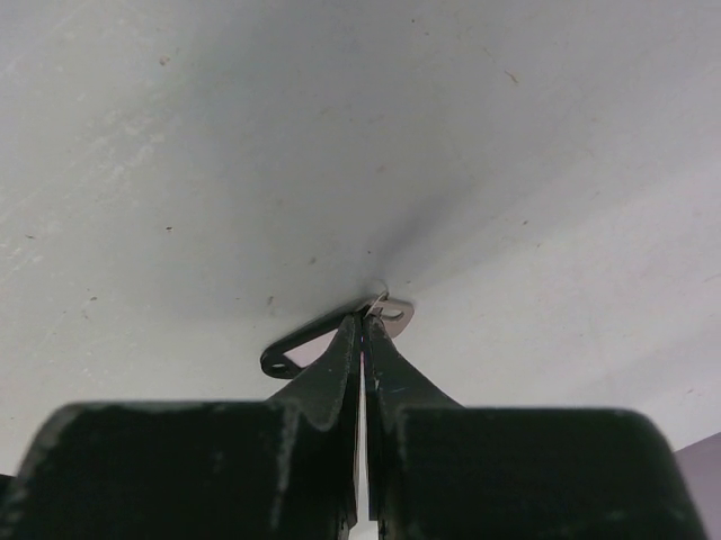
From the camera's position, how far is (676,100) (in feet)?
0.42

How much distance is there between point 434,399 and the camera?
0.260 ft

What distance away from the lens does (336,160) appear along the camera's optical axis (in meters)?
0.11

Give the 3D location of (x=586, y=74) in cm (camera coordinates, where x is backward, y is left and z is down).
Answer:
(-11.5, -5.8, -5.2)

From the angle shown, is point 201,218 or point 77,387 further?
point 77,387

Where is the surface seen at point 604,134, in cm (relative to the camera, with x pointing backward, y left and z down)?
(-13.0, -7.1, -4.1)

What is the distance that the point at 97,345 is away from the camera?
0.14 m

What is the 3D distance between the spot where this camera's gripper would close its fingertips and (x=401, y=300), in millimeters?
19

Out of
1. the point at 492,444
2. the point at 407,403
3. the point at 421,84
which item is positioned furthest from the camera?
the point at 421,84

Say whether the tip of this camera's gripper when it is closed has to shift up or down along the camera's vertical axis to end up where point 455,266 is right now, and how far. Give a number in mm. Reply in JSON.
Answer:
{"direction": "up", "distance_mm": 19}

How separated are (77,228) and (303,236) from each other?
0.06 metres

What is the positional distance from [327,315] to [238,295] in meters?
0.03

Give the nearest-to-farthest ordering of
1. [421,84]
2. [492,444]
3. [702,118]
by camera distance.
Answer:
[492,444]
[421,84]
[702,118]

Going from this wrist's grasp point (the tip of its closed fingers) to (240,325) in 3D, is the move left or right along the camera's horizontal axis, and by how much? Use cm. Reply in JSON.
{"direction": "left", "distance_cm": 4.1}

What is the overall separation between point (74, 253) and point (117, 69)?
52mm

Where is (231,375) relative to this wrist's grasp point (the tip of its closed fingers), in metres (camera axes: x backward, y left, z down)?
(-0.016, 0.049, 0.022)

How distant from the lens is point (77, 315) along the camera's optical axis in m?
0.13

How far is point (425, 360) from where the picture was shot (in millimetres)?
192

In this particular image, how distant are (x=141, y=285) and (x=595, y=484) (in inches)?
4.95

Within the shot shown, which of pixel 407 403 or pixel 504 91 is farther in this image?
pixel 504 91

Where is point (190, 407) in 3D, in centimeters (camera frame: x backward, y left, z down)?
(-3.4, 1.4, 1.1)

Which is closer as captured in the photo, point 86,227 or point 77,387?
point 86,227

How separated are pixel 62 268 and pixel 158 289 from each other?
0.02 meters

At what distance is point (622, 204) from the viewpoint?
6.04 inches

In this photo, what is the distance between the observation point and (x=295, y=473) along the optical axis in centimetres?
3.7

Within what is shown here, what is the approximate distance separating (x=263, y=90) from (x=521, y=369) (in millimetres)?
181

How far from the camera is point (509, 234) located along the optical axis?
15.0 centimetres
